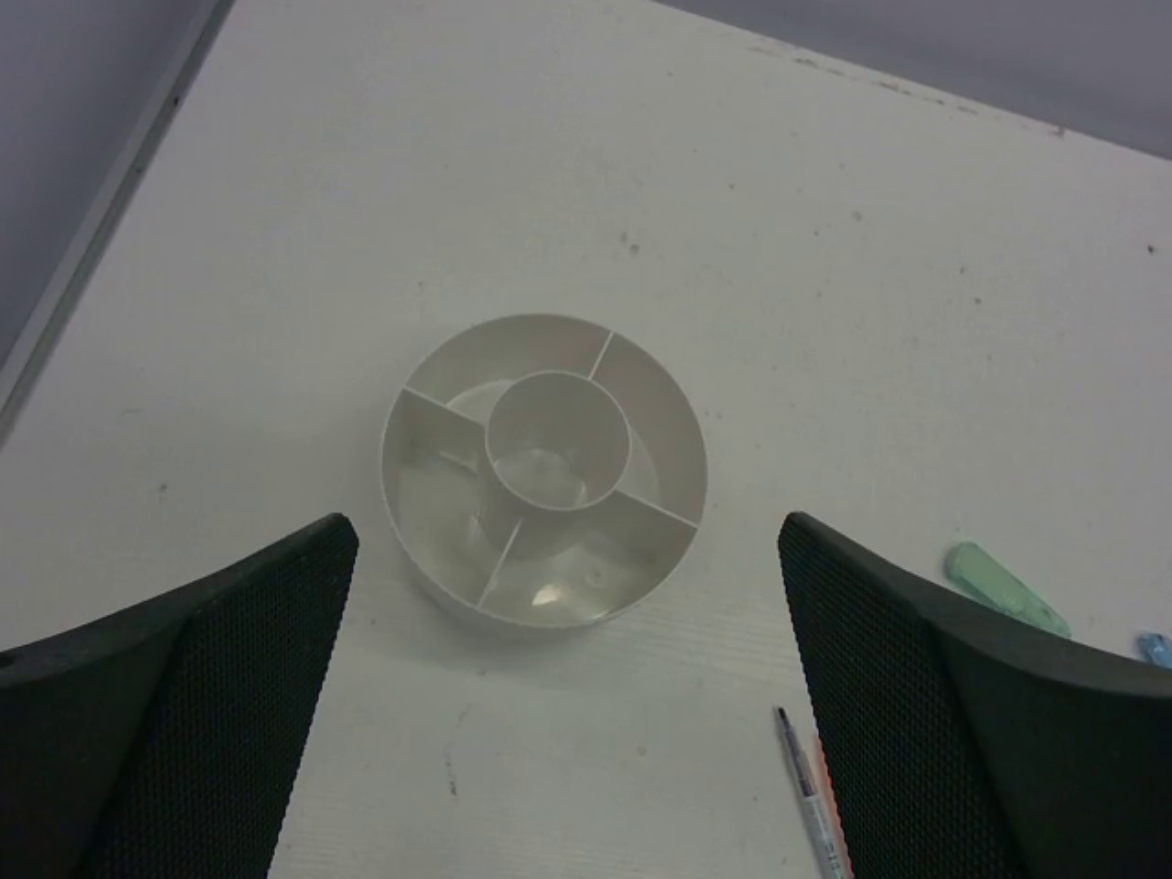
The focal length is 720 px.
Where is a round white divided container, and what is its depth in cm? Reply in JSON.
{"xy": [546, 471], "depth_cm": 32.1}
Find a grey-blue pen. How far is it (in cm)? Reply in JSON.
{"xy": [819, 828], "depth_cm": 37.2}
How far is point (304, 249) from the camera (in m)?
0.435
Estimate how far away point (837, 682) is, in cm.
11.0
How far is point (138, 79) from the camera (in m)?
0.476
